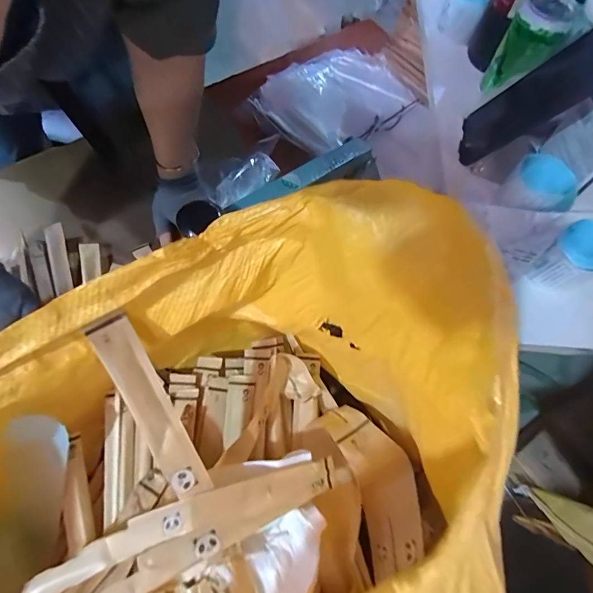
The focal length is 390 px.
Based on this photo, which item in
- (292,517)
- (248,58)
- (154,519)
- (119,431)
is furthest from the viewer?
(248,58)

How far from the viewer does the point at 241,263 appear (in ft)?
0.80

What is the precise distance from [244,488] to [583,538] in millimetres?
483

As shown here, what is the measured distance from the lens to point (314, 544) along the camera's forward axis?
28.8 cm

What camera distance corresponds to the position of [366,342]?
0.820 ft

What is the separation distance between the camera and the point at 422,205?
0.547 ft

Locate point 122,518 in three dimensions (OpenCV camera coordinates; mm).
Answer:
(-134, 170, 296)

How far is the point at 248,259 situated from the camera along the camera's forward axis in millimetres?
243

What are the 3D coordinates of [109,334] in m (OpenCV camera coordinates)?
(-0.110, 0.022, 0.226)

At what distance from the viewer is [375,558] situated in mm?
336

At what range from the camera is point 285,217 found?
0.21m

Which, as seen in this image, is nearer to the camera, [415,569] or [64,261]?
[415,569]

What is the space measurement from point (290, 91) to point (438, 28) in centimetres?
24.8

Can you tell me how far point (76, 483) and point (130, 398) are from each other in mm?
145

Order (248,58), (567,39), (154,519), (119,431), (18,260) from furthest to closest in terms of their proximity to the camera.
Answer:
(248,58), (18,260), (567,39), (119,431), (154,519)

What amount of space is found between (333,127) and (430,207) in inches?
20.55

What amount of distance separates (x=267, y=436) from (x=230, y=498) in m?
0.07

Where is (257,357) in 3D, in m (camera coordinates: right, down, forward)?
(-0.036, 0.057, 0.361)

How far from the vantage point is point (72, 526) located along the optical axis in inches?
12.15

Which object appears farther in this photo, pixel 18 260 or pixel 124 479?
pixel 18 260

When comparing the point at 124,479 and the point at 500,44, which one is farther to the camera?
the point at 500,44

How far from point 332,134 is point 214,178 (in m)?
0.21

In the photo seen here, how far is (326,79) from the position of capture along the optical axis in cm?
68.5
